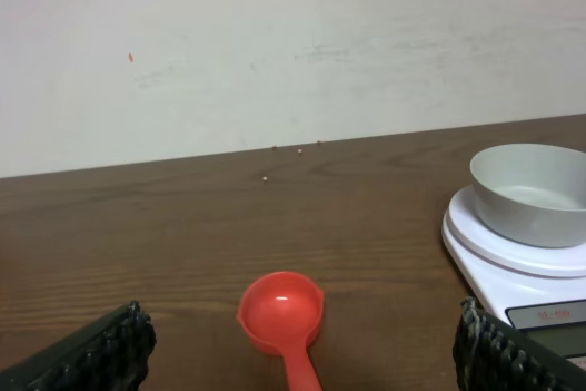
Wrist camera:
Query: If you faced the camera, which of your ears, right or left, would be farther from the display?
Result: Right.
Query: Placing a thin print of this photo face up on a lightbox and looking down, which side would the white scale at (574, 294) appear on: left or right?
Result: Right.
